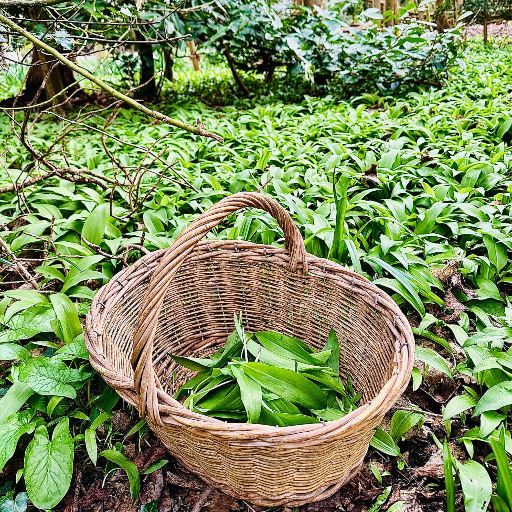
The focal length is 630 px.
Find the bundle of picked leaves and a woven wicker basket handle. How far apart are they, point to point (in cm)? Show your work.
Bundle of picked leaves: at (268, 381), depth ≈ 83.6 cm
Woven wicker basket handle: at (170, 269), depth ≈ 72.6 cm
Offset in the image plane ≈ 19.1 cm
Depth offset = 83.6 − 72.6 = 11.0 cm
Distance = √(offset in the image plane² + depth offset²) = √(19.1² + 11.0²) = 22.0 cm
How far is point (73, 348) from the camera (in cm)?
91.6
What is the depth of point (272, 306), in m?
1.032
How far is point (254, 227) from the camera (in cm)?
118.6
